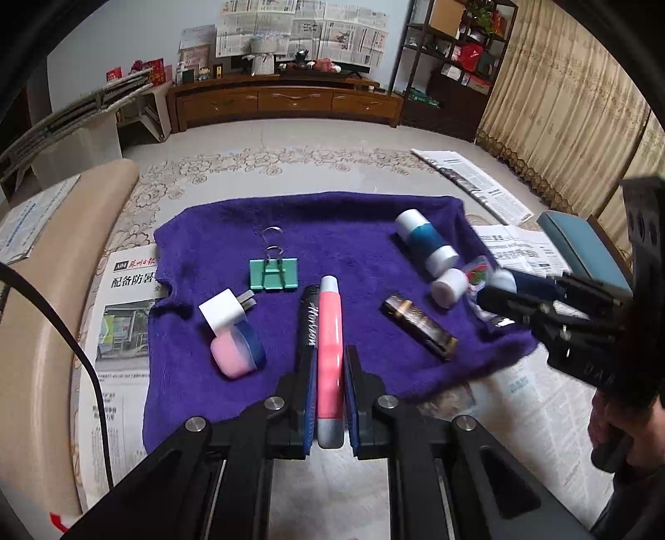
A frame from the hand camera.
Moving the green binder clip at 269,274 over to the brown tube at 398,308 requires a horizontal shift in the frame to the right.
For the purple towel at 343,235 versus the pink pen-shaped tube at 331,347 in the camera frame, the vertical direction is up.
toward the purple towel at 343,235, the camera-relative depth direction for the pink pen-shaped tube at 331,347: farther
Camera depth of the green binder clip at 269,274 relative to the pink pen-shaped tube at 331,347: farther.
